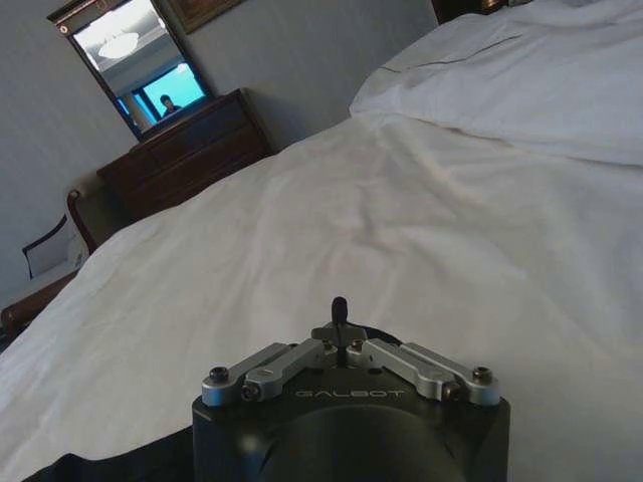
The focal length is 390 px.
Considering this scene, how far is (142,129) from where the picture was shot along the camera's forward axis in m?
3.06

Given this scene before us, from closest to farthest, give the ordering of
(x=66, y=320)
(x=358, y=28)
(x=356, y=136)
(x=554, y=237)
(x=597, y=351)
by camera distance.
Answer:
(x=597, y=351) < (x=554, y=237) < (x=66, y=320) < (x=356, y=136) < (x=358, y=28)

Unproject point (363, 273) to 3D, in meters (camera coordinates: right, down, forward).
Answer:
(0.047, 0.030, 0.403)

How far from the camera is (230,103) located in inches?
103.21

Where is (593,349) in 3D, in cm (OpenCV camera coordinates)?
(16.3, 6.2, 23.1)

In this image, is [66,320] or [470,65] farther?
[66,320]

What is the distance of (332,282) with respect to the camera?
0.41m

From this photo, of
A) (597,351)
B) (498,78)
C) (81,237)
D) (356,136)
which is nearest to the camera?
(597,351)

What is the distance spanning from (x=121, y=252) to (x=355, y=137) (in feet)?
2.25

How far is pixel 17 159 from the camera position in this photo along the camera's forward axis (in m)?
3.08

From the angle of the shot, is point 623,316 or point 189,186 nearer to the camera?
point 623,316

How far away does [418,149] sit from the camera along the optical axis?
649mm

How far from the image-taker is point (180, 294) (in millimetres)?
590

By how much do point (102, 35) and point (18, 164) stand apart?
1.24 m

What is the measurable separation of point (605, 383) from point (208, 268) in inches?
20.83

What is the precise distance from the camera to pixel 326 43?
9.775 ft

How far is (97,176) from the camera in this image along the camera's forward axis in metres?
2.71

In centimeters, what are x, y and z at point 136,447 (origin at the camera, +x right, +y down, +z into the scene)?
(-15.9, 17.9, 34.5)

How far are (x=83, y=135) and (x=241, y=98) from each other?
1.39 metres

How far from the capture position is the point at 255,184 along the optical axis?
1019mm

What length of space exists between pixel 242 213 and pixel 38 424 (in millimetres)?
478

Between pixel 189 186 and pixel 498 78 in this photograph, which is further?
pixel 189 186

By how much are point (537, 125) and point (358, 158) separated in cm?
34.5
